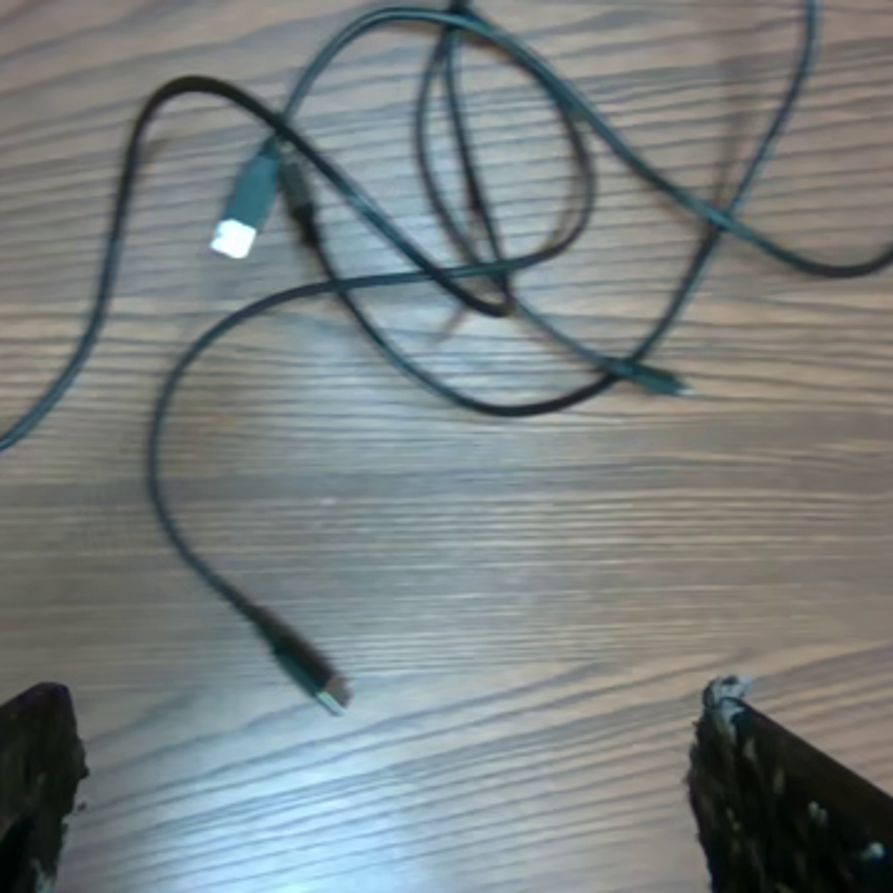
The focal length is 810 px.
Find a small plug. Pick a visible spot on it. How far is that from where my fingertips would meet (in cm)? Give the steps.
Where the fingertips would meet: pixel (389, 733), depth ≈ 9.5 cm
Small plug: pixel (254, 194), depth ≈ 31.8 cm
Forward = object depth - fingertip depth = 31.8 - 9.5 = 22.3 cm
Right of the fingertips ≈ -5.5 cm
Down from the fingertips ≈ -13.3 cm
Total distance = √(forward² + right² + down²) = √(22.3² + (-5.5)² + (-13.3)²) = 26.5 cm
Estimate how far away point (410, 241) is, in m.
0.334
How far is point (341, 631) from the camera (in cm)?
34.7
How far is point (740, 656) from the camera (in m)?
0.373
